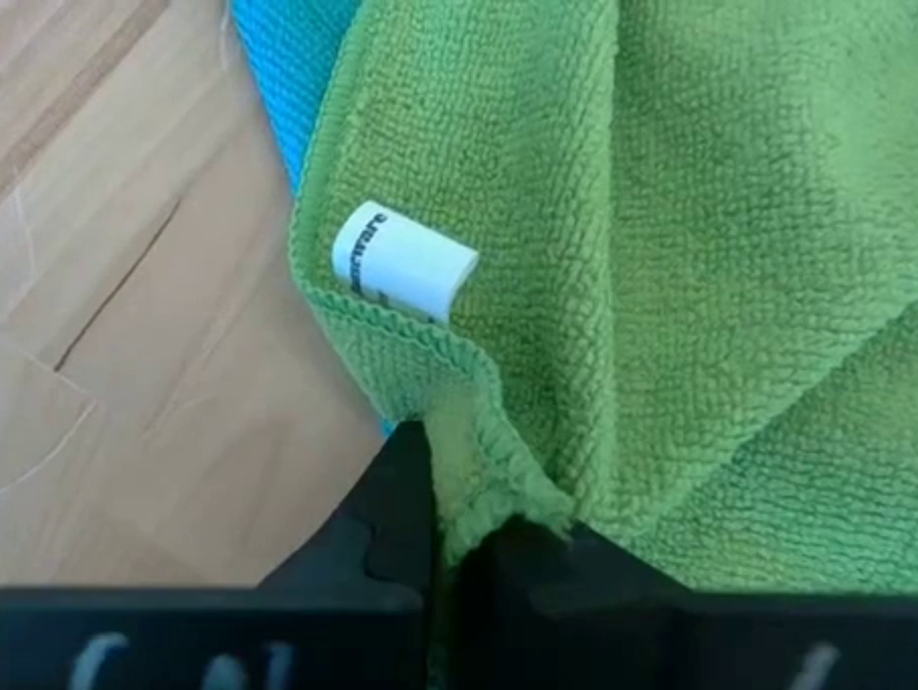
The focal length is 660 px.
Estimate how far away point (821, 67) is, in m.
0.123
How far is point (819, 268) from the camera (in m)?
0.114
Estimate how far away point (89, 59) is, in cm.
12.4
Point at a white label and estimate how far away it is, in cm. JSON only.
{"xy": [403, 257], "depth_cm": 11.0}
